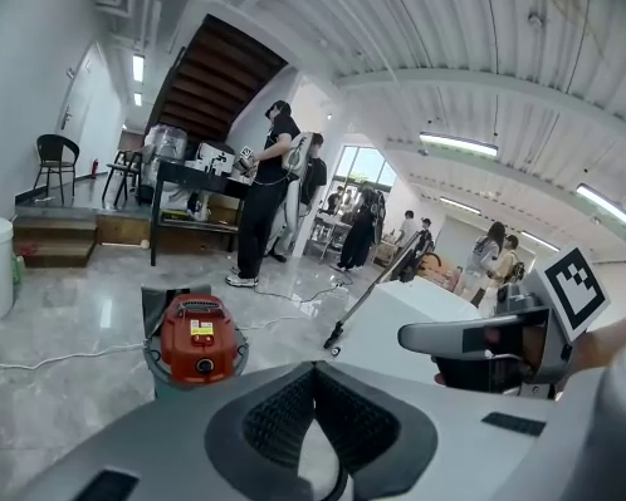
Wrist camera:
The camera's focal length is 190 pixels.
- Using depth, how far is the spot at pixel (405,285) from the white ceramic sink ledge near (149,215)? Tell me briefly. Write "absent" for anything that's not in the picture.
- absent
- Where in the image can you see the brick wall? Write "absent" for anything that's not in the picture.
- absent
- Find the red vacuum cleaner. Give the pixel, then the depth in m. Write "absent" for anything that's not in the picture.
- (199,338), 0.41 meters
